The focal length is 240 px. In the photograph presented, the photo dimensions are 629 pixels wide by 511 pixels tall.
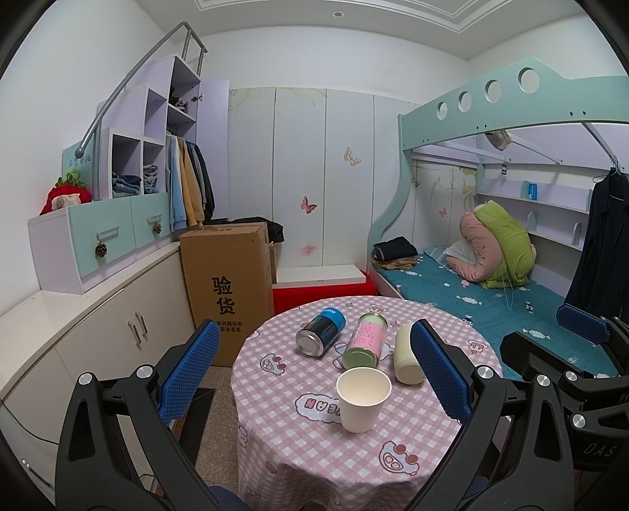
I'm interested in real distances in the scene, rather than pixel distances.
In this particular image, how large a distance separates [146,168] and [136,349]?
0.888 meters

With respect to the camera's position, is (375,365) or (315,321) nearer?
(375,365)

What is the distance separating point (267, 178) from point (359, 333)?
1.545 meters

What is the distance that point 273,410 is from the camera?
318 millimetres

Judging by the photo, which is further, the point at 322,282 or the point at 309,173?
the point at 309,173

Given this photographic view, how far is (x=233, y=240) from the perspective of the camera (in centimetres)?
110.1

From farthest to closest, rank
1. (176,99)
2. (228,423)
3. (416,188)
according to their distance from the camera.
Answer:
1. (416,188)
2. (176,99)
3. (228,423)

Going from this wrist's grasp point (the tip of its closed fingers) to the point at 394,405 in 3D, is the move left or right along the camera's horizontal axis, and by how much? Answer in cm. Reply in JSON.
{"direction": "right", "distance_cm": 12.9}

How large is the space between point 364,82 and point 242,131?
107.8 cm

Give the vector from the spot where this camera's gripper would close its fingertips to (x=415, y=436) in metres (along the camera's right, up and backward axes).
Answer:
(0.146, -0.230, -0.121)

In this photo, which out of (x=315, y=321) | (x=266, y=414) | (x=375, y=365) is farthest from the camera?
(x=315, y=321)

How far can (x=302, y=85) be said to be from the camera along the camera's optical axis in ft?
5.139

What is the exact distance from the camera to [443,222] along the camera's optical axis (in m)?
1.981

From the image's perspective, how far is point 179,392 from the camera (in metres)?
0.067

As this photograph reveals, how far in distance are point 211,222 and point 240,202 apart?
26.6cm

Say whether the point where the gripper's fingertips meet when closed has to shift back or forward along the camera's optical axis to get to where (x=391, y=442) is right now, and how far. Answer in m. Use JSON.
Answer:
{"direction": "forward", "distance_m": 0.117}

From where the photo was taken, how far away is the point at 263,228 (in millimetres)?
1279

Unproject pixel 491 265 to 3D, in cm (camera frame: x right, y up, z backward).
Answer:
(116.7, -8.6, -128.5)

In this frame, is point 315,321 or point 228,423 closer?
point 315,321

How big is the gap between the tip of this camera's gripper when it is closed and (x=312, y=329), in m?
0.336

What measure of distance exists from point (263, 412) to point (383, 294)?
146.6cm

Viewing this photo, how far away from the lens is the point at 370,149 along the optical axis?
1.761 metres

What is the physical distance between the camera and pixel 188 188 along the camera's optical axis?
1.216m

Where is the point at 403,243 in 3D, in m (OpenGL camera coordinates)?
(0.677, 0.076, -1.774)

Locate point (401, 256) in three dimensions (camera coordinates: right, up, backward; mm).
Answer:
(645, -26, -1725)

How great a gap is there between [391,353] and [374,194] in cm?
159.7

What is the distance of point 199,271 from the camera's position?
3.701ft
